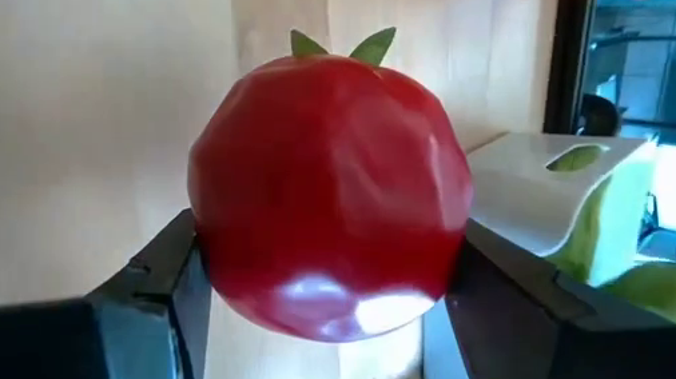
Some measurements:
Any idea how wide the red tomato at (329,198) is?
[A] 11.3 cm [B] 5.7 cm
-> [B] 5.7 cm
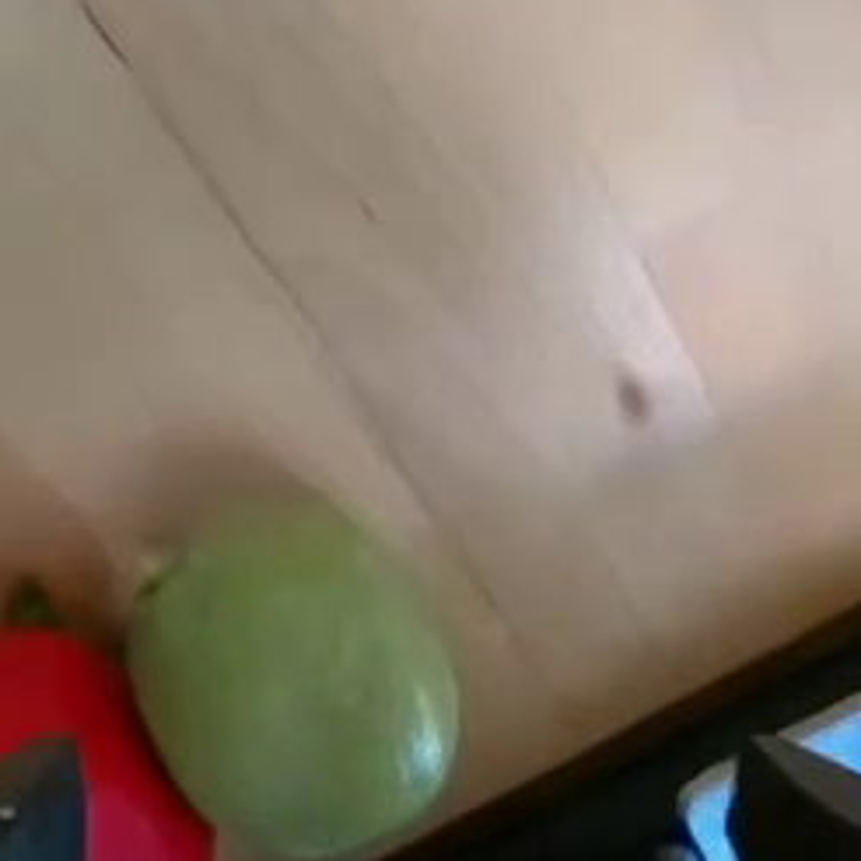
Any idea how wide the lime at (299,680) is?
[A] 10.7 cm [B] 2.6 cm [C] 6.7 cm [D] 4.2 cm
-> [D] 4.2 cm
